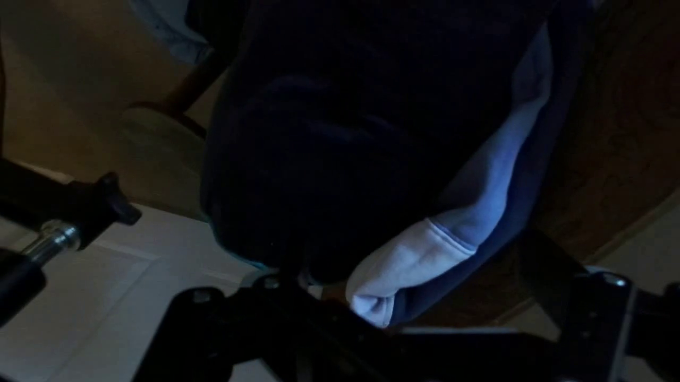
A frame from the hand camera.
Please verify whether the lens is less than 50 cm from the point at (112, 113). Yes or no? No.
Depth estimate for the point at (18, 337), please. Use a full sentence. From the lens, the point at (18, 337) is about 97.0 cm away.
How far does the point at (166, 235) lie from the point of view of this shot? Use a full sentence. The camera sees the point at (166, 235) at a depth of 125.3 cm.
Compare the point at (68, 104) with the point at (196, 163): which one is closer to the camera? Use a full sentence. Between the point at (196, 163) and the point at (68, 104), the nearer to the camera turns out to be the point at (196, 163).
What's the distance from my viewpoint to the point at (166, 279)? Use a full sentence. Seen from the camera, the point at (166, 279) lies at a depth of 114.8 cm.
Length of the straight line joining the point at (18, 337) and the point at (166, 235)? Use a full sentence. The distance from the point at (18, 337) to the point at (166, 235) is 43.1 cm.
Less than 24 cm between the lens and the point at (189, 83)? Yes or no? No.
